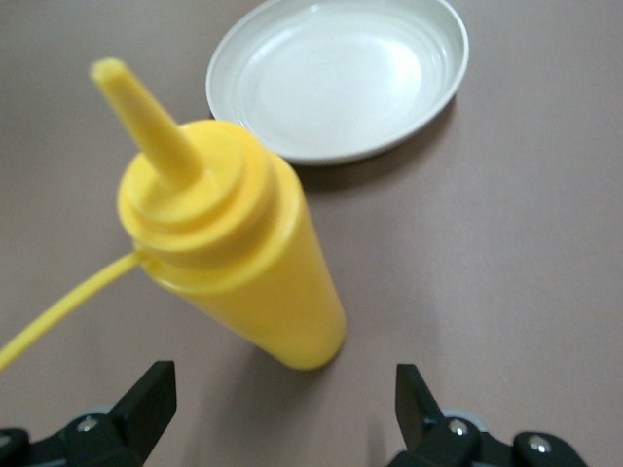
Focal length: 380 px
> Where does the yellow bottle at <244, 273> lie vertically with respect to the gripper's line of approach, according to the wrist camera in meters? Count down as positive.
-0.059
> Tell me the sideways offset of the yellow bottle at <244, 273> relative to the end effector. Give it in meters. Count right as positive.
-0.006
